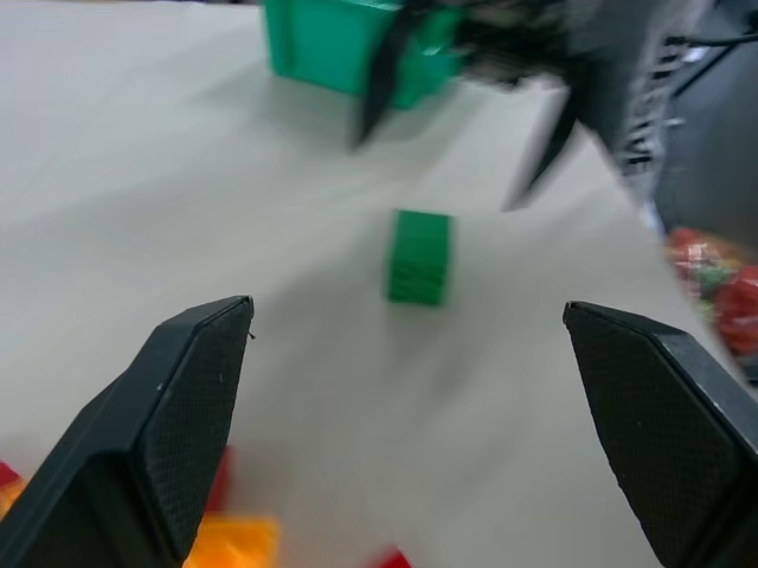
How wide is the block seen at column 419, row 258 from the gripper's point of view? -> approx. 3.4 centimeters
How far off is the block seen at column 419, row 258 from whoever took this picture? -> approx. 25.6 centimeters
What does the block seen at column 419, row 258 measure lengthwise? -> approx. 5.5 centimeters
